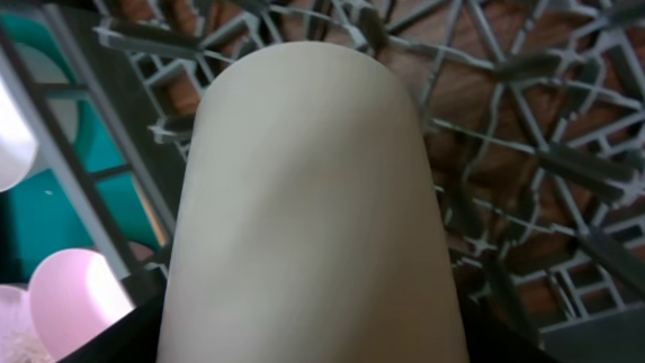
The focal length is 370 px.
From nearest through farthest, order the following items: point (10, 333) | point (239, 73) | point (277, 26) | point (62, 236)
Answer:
point (239, 73), point (277, 26), point (62, 236), point (10, 333)

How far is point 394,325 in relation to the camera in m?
0.062

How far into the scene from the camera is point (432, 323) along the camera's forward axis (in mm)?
67

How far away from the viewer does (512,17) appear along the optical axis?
19.1 centimetres

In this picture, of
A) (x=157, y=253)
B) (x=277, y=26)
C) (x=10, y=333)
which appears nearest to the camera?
(x=157, y=253)

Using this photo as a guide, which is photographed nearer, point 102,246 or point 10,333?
point 102,246

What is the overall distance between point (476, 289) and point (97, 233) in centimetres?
21.8

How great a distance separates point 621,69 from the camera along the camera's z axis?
7.21 inches

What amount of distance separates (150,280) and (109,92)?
11.3 centimetres

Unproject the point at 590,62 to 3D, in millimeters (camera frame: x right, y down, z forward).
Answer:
(129, -58, 178)

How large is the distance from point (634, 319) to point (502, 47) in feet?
0.527

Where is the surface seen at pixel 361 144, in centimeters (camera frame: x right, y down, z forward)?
(0.8, -0.8, 7.5)

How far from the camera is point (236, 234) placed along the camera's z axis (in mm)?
67

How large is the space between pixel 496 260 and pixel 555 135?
3.06 inches

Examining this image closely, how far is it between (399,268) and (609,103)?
0.624ft

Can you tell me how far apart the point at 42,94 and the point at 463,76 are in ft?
0.728

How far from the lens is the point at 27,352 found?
0.343 metres

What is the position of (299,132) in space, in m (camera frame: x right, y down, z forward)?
(-0.005, -0.010, 0.074)

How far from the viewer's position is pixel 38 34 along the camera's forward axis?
266 millimetres

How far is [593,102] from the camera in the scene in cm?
19.3

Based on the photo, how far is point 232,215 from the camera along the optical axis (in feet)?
0.226

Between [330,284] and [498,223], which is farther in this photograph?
[498,223]

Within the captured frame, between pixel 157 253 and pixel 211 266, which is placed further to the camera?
pixel 157 253
